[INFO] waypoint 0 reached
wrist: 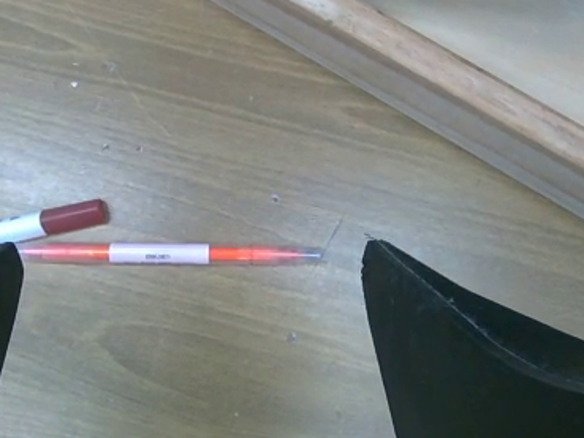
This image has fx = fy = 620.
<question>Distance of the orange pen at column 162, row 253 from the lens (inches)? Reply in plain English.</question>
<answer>Estimated at 11.7 in.</answer>
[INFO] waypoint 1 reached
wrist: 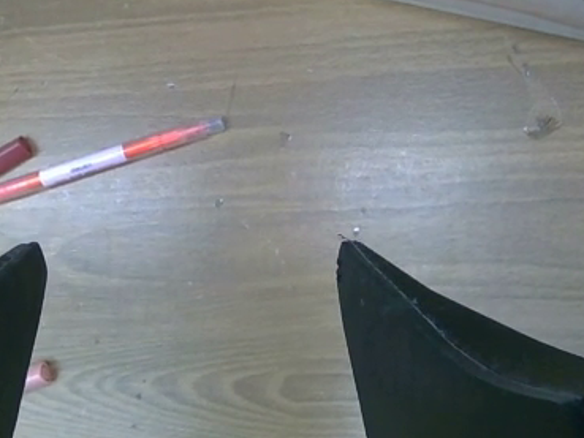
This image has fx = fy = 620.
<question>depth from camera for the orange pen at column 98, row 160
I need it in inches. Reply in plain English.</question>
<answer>That's 12.6 in.</answer>
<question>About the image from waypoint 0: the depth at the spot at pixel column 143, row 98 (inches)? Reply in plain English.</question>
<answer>Approximately 12.3 in.</answer>
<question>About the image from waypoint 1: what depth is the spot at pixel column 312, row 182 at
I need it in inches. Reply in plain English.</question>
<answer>12.6 in from the camera.</answer>
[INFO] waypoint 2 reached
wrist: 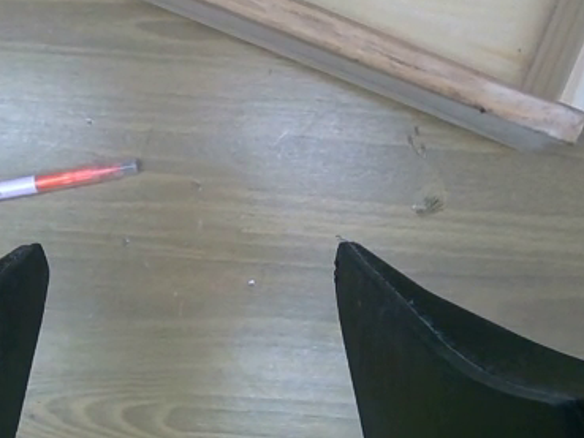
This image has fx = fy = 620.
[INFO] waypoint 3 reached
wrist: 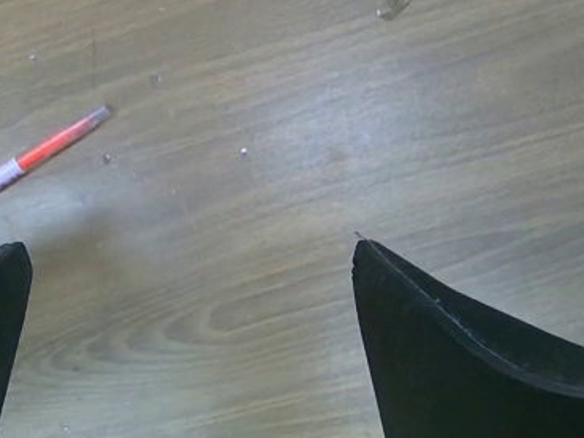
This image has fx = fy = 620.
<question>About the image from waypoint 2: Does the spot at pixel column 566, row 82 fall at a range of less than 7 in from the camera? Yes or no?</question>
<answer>No.</answer>
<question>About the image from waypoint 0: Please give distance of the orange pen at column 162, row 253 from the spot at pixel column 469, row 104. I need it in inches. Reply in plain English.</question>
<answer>Straight line: 6.1 in.</answer>
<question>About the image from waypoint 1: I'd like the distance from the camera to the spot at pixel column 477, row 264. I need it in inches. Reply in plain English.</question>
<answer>The spot at pixel column 477, row 264 sits about 12.4 in away.</answer>
